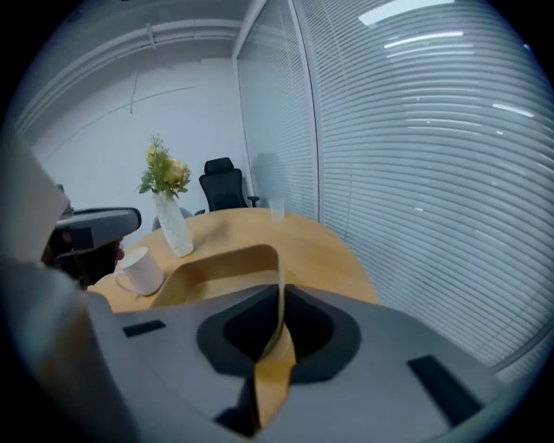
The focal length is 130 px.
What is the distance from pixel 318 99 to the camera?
43.6 cm

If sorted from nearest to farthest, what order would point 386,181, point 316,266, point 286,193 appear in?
1. point 316,266
2. point 386,181
3. point 286,193

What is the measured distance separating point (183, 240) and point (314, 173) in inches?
23.44

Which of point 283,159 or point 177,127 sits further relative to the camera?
point 177,127

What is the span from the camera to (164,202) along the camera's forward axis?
0.286 metres

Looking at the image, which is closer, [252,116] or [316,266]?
[316,266]

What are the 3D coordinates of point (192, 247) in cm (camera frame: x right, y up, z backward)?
(-28.1, -9.2, -37.6)

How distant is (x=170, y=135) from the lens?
3.751 ft

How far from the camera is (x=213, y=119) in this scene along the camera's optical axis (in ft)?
4.202

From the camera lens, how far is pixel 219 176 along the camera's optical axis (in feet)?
4.854

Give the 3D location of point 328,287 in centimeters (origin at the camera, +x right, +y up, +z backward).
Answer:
(9.4, -12.9, -22.4)

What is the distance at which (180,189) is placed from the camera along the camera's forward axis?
0.325m

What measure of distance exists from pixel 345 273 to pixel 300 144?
648 mm

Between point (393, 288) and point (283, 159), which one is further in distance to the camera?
point (283, 159)

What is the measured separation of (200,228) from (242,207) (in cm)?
112.7

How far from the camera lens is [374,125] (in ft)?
1.015

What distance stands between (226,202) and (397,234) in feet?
5.319

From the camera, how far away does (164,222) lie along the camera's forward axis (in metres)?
0.302

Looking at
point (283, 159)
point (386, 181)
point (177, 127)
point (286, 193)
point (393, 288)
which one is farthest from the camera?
point (177, 127)

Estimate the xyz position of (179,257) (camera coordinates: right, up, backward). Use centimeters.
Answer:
(-31.8, -12.1, -35.2)

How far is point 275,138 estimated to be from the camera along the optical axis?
827 millimetres

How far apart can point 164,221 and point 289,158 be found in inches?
28.29

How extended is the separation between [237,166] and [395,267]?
69.57 inches
